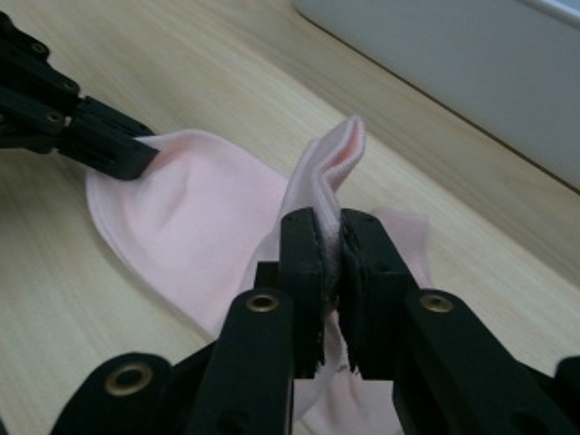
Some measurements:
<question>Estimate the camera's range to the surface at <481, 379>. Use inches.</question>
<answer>~2.0 inches</answer>
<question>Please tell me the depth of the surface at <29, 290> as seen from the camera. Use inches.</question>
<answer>~7.4 inches</answer>
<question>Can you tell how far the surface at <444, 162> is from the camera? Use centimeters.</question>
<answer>~20.4 centimeters</answer>
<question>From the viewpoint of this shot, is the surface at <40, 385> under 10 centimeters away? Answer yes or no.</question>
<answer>No</answer>
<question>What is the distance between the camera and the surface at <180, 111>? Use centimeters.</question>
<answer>~23.4 centimeters</answer>
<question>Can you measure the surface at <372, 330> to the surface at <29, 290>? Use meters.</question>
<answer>~0.181 meters</answer>
